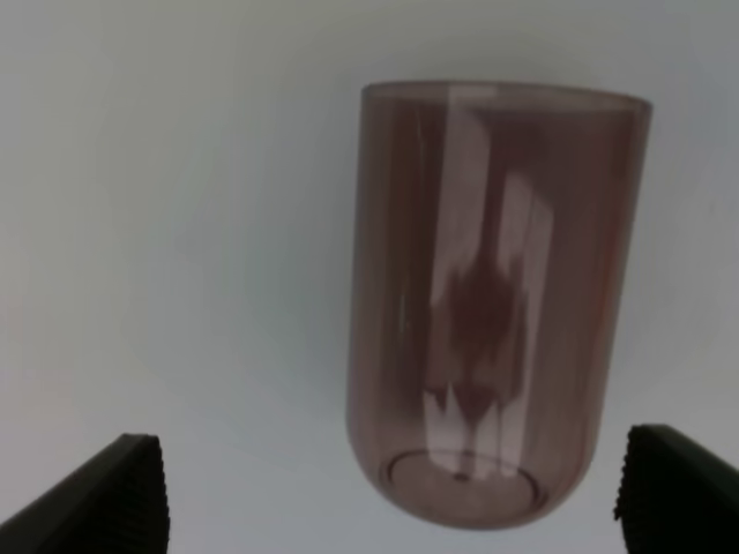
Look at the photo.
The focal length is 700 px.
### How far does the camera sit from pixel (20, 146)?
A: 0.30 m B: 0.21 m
B

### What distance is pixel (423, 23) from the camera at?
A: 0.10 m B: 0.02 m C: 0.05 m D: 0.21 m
D

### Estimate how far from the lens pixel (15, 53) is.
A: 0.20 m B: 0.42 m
A

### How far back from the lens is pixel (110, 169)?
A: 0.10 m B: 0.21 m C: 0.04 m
B

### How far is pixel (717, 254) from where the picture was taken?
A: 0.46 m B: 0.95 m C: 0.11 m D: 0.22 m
D

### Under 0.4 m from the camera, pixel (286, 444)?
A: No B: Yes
B

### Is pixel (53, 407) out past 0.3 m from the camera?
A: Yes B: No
B

